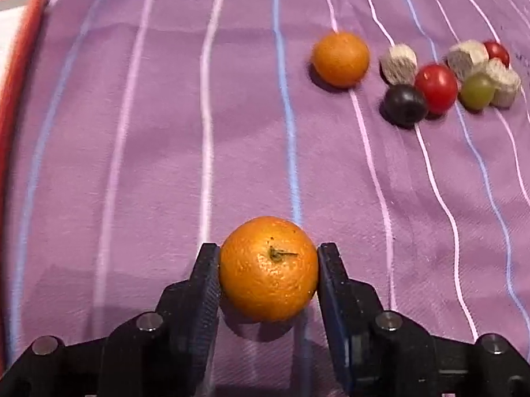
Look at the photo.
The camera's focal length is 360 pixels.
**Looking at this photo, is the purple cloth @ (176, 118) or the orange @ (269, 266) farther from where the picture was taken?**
purple cloth

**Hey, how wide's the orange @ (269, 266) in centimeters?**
3.1

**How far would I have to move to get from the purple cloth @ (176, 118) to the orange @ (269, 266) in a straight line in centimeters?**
10.5

